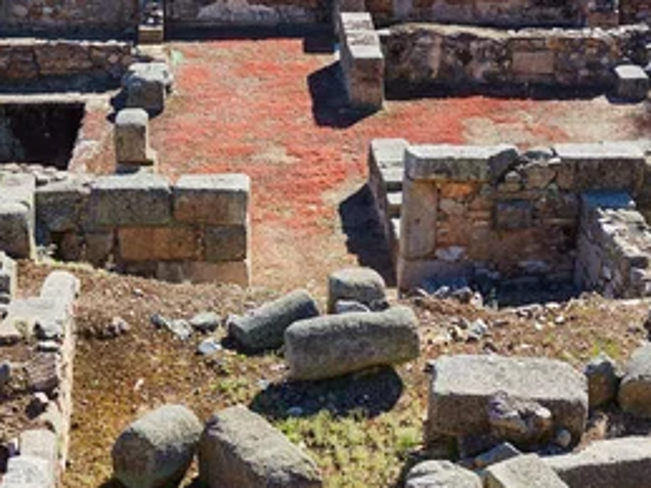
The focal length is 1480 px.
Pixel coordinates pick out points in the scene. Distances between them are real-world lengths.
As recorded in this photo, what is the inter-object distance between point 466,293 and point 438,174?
1502 mm

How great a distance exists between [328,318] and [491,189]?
410cm

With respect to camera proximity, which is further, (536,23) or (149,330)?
(536,23)

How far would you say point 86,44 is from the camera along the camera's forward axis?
23658 mm

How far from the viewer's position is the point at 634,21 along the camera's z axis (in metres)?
26.6

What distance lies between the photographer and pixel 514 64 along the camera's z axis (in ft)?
75.0

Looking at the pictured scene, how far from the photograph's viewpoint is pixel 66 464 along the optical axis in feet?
35.3

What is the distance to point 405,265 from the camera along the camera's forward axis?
1558 centimetres

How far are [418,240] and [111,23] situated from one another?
39.7 ft

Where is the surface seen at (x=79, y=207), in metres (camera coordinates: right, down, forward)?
(-2.61, -0.39, 15.63)

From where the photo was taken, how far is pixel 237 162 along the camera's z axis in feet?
66.2

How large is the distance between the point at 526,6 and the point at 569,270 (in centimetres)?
1145

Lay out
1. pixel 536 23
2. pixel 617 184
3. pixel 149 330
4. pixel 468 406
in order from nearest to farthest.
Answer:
pixel 468 406 → pixel 149 330 → pixel 617 184 → pixel 536 23

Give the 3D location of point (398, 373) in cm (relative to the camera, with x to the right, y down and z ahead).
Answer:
(59, 104, 1190)

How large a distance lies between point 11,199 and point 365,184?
601cm

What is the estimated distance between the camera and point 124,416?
11455 mm

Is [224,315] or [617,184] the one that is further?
[617,184]

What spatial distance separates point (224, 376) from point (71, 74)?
1259 cm

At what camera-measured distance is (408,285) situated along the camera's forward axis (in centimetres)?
1558

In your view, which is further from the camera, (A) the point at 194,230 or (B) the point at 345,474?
(A) the point at 194,230

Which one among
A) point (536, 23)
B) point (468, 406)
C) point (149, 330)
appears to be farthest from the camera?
point (536, 23)

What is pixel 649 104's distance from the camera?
2234 centimetres

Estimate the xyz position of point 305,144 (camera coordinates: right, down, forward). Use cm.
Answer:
(-28, -138, 2076)
